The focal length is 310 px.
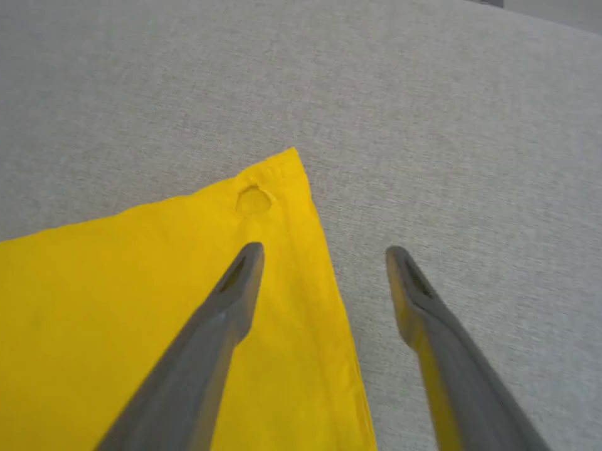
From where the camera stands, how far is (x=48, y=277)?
161 mm

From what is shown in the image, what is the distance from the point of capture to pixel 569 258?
163mm

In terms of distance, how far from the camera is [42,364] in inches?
6.03

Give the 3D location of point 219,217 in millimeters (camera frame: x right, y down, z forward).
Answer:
(-43, -4, 165)

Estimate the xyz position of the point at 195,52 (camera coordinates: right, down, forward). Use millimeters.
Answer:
(-67, -110, 195)

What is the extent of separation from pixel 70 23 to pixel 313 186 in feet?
0.655

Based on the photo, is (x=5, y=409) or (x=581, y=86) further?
(x=581, y=86)

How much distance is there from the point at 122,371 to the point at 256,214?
3.95 inches

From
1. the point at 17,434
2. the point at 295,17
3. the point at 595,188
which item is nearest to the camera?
the point at 17,434

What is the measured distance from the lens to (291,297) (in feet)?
0.512

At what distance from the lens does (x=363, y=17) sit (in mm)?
207

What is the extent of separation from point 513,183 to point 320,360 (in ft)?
0.482

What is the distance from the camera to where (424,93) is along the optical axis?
18.8 centimetres

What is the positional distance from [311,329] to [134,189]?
122 millimetres

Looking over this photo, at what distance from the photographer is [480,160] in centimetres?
17.7

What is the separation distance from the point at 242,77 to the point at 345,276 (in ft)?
0.442

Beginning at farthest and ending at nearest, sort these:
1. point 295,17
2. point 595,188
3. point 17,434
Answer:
point 295,17, point 595,188, point 17,434

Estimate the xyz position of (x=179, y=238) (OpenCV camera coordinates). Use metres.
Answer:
(-0.063, 0.007, 0.163)

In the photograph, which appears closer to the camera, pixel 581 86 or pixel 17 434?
pixel 17 434

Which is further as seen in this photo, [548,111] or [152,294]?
[548,111]

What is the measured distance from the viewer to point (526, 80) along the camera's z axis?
0.193 meters

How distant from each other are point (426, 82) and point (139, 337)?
0.715 ft

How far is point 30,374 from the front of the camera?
153 millimetres
